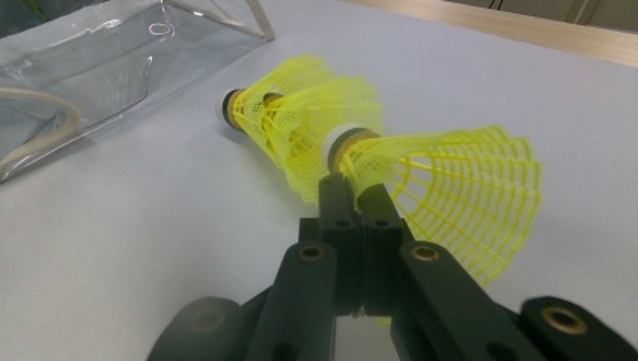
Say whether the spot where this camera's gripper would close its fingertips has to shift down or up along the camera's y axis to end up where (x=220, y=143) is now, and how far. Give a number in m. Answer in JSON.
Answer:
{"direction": "up", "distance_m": 0.031}

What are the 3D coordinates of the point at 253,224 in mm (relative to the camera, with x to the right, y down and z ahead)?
(-35, 24, 174)

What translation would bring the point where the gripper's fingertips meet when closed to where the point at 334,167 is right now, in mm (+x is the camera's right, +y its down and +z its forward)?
(-2, -12, 37)

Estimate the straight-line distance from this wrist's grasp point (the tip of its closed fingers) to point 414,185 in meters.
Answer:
0.066

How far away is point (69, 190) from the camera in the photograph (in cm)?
20.4

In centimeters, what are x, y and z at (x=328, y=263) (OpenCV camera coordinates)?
(0.2, 1.8, 6.9)

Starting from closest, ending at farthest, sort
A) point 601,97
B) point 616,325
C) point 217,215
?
point 616,325 < point 217,215 < point 601,97

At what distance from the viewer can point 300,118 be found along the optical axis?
0.590ft

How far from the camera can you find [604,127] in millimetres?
195

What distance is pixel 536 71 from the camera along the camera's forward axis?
0.239 meters

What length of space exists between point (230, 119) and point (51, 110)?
155 mm

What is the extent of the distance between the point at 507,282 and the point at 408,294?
3.75 inches

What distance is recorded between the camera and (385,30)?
0.302 metres

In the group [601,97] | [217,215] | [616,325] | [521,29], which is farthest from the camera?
[521,29]

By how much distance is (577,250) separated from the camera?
147 mm

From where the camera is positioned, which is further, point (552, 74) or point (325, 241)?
point (552, 74)

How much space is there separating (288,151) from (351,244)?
104 millimetres

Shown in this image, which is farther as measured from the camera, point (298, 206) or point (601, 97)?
point (601, 97)

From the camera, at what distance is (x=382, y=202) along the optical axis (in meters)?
0.094

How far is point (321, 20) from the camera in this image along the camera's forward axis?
331mm

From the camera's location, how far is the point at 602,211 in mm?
159

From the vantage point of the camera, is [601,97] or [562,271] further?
[601,97]

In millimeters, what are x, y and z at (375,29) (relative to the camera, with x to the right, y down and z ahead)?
(53, -142, 306)

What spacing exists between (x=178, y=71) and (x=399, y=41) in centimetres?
19.8

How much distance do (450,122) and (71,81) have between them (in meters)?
0.328

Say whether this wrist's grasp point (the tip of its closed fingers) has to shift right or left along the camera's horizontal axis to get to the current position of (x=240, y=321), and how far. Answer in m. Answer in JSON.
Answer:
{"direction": "left", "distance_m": 0.023}

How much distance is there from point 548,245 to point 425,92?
13.0 cm
